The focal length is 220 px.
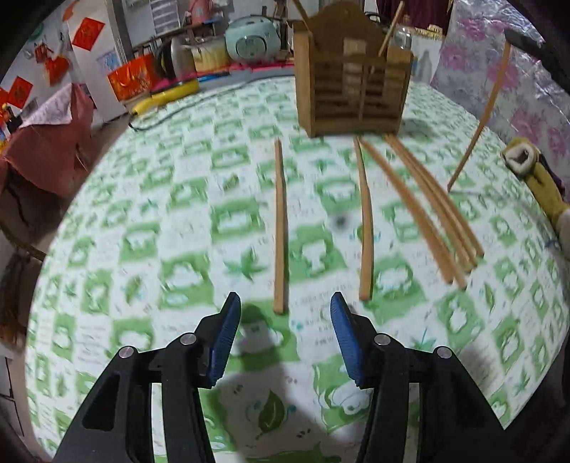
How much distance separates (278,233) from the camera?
0.540 ft

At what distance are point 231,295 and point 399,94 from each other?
310mm

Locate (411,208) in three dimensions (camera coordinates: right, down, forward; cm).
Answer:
(11.5, -3.1, 17.6)

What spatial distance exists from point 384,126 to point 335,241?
21.6cm

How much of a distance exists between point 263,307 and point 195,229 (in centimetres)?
8.8

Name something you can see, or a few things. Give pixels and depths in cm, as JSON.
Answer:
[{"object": "loose chopstick", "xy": [280, 227], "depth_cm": 16.8}, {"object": "tablecloth", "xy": [177, 199], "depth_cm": 19.4}]

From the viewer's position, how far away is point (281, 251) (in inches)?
6.11

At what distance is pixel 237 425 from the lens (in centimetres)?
8.7

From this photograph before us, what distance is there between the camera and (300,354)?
113mm

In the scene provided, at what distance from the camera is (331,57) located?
0.561 ft

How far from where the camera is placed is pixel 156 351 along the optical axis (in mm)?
71

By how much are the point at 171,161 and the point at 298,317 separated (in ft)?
0.791

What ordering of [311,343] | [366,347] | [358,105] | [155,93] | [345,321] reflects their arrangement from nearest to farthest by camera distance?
1. [366,347]
2. [345,321]
3. [311,343]
4. [358,105]
5. [155,93]

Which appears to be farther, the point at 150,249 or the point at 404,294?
the point at 150,249

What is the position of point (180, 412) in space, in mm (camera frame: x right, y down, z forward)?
(-29, 47, 42)

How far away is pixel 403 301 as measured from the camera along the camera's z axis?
0.424ft

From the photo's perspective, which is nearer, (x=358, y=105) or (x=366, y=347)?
(x=366, y=347)

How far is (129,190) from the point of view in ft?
0.699
